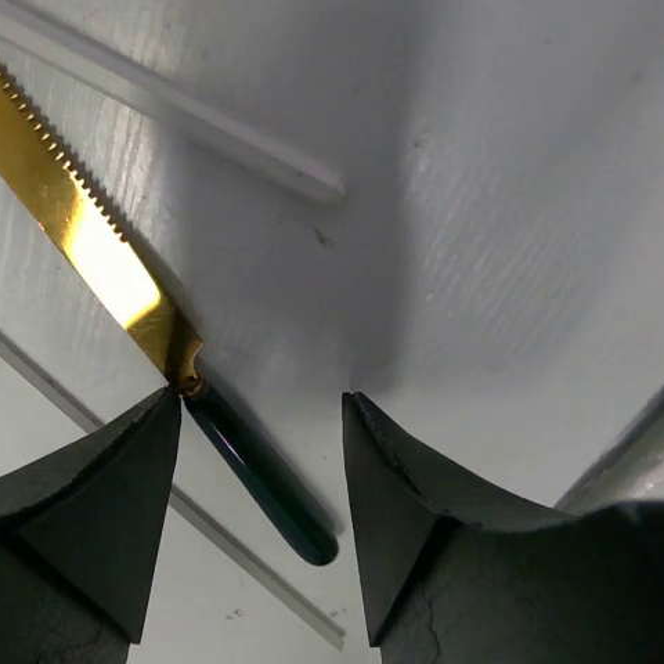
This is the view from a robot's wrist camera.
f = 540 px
What's the distance from the claw tips to the gold knife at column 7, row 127? No need to be exact. Don't use digits. -> Nine centimetres
